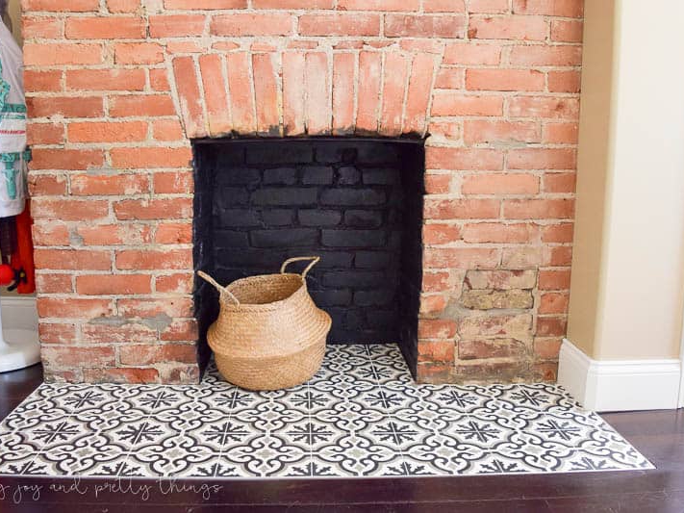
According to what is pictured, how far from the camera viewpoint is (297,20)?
84.7 inches

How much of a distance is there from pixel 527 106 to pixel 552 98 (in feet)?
0.31

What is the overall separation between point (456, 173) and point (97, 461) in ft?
4.99

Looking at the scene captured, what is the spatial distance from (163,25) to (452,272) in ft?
4.47

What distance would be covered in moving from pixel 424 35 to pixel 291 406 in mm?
1384

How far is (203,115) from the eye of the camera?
2194 millimetres

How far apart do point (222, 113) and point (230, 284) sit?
715 millimetres

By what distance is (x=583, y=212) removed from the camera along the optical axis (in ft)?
7.40

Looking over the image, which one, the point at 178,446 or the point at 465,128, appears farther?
the point at 465,128

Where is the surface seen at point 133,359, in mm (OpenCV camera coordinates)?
(-796, 392, 2344)

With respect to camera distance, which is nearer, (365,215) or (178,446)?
(178,446)

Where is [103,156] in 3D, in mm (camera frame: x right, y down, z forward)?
(-866, -363, 2231)

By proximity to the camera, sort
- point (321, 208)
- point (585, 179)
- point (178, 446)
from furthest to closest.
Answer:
point (321, 208)
point (585, 179)
point (178, 446)

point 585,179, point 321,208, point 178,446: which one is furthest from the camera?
point 321,208

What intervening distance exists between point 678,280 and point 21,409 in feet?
7.56

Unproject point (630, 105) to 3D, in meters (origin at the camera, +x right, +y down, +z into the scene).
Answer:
(0.94, -0.49, 2.05)

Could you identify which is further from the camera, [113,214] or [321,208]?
[321,208]

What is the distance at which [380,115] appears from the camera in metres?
2.21

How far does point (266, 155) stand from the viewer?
2699 millimetres

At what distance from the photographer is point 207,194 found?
259 centimetres

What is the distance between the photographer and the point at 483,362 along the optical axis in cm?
239

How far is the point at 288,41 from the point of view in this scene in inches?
85.0

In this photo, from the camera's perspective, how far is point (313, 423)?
2037mm
